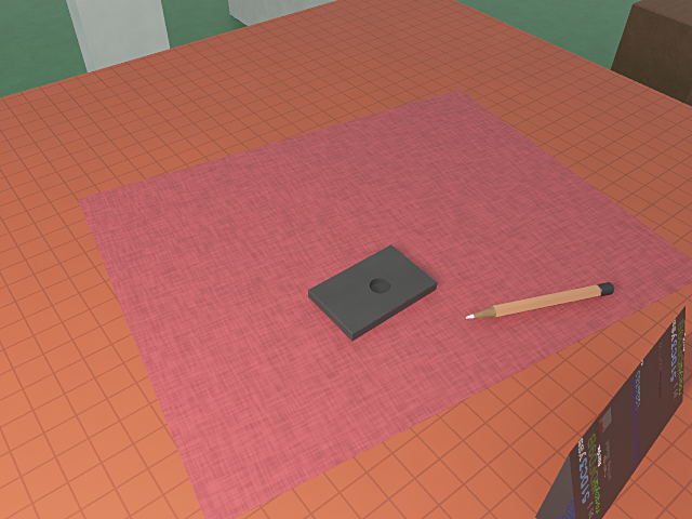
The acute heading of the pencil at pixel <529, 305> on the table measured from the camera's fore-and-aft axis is 74°.
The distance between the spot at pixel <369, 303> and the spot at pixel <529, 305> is 12.0 centimetres.
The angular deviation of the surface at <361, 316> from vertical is 90°.
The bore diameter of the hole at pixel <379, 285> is 1.6 centimetres.
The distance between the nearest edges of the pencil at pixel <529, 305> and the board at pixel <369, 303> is 3.7 centimetres.
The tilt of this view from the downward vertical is 46°.
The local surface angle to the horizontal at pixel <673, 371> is 69°.
